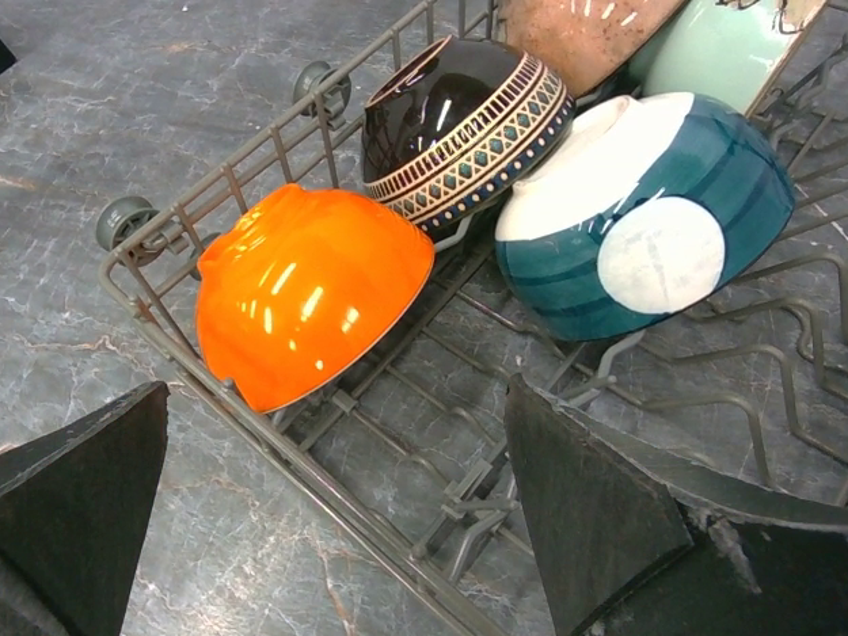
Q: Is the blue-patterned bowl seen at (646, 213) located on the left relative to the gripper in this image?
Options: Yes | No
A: No
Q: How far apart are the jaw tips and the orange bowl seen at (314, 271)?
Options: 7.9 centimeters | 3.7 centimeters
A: 7.9 centimeters
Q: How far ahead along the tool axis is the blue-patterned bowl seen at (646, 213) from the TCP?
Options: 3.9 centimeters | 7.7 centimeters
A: 7.7 centimeters
